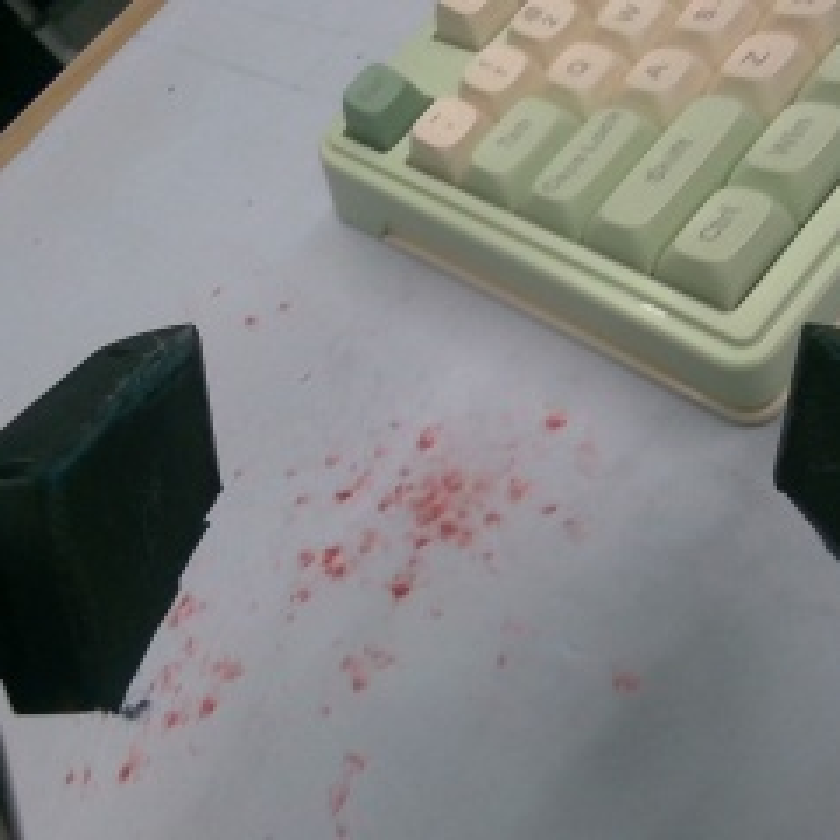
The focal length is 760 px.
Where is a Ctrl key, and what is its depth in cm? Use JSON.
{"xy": [390, 103], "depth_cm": 19.3}
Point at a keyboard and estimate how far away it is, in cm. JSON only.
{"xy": [673, 166], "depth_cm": 15.4}
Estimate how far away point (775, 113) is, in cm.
15.6
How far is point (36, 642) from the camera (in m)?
0.07
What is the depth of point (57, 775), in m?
0.18
